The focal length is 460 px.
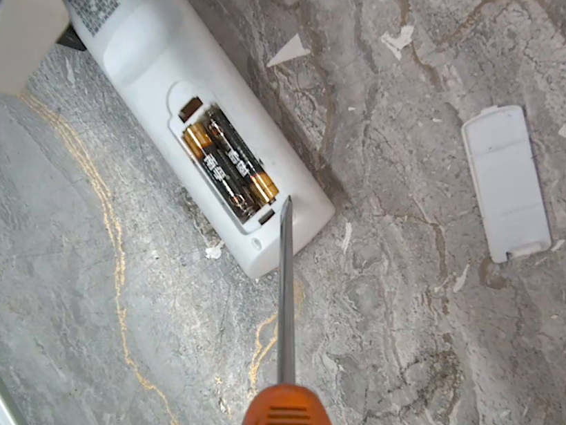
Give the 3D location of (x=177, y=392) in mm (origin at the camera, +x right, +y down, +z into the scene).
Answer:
(-55, 89, 231)

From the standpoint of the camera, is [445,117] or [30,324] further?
[30,324]

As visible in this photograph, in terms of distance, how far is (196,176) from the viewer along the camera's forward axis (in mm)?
212

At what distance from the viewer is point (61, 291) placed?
0.799ft

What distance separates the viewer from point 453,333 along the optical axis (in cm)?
20.8

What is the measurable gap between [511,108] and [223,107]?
0.12 metres

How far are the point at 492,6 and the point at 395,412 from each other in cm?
17.4

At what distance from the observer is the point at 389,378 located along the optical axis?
21.3 cm

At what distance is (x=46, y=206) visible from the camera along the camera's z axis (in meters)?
0.24

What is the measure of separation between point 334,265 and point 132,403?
127mm

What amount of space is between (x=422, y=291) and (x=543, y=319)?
2.13 inches

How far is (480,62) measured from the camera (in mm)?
209

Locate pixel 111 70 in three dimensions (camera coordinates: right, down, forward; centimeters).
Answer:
(-7.8, -5.8, 22.0)

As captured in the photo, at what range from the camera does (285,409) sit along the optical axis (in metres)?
0.09

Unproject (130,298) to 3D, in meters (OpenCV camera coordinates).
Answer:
(-0.079, 0.043, 0.237)

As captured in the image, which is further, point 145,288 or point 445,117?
point 145,288

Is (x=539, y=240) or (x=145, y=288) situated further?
(x=145, y=288)

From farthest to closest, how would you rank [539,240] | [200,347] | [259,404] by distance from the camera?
1. [200,347]
2. [539,240]
3. [259,404]

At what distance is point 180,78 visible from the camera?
0.21m

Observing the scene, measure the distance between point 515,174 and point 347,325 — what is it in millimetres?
97

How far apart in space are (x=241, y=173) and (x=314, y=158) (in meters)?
0.04

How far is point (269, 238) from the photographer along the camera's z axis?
0.661 feet

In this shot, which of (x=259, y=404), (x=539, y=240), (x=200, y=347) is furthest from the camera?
(x=200, y=347)
